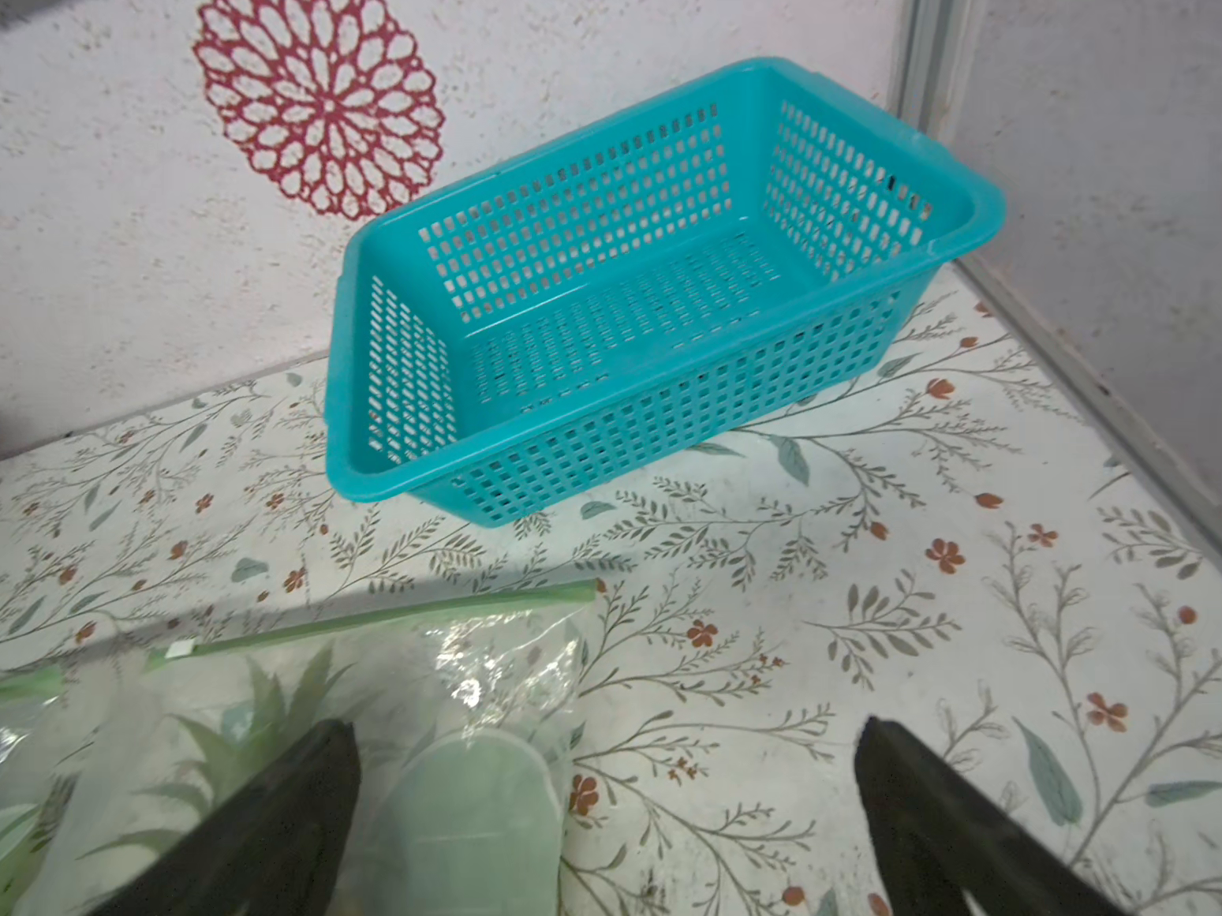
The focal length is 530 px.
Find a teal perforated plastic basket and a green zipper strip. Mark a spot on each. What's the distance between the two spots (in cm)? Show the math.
Teal perforated plastic basket: at (691, 263), depth: about 45.6 cm
Green zipper strip: at (581, 592), depth: about 26.7 cm
Offset across the image: about 23.4 cm
Depth offset = 45.6 - 26.7 = 18.9 cm
Straight-line distance = sqrt(offset across the image^2 + depth offset^2) = sqrt(23.4^2 + 18.9^2) = 30.1 cm
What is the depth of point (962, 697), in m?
0.233
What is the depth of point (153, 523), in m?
0.443
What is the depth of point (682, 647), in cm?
27.7
